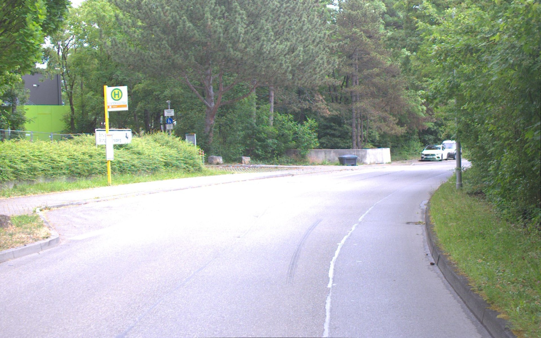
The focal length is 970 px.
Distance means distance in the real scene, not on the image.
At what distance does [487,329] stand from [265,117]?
176 ft

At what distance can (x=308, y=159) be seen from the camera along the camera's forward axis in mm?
61519

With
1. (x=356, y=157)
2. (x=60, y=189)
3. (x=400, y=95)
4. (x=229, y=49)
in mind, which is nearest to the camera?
(x=60, y=189)

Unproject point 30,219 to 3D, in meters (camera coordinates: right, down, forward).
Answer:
(-4.45, 0.99, 18.02)

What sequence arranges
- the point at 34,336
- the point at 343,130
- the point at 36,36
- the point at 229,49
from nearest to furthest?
the point at 34,336 → the point at 36,36 → the point at 229,49 → the point at 343,130

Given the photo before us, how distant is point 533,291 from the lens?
30.0ft

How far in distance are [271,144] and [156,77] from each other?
9.09 metres

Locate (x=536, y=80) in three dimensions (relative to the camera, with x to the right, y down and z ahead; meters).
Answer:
(3.43, -1.08, 12.36)

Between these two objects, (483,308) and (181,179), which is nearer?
(483,308)

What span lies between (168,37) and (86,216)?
36.0 meters

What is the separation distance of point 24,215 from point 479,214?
8676 mm

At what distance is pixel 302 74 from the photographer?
181 feet

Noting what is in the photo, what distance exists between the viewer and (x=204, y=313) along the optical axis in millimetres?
8957

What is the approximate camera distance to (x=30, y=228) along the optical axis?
52.9 ft

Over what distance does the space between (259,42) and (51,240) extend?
40584 millimetres

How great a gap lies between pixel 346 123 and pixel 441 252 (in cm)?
6325

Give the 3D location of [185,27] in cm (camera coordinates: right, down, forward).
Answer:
(-487, -806, 5673)

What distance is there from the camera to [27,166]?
2904 cm

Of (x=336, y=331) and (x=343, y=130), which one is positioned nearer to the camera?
(x=336, y=331)

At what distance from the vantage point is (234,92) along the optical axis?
218 feet

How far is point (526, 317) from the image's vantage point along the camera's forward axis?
772cm

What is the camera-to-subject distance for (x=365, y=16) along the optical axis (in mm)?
69753
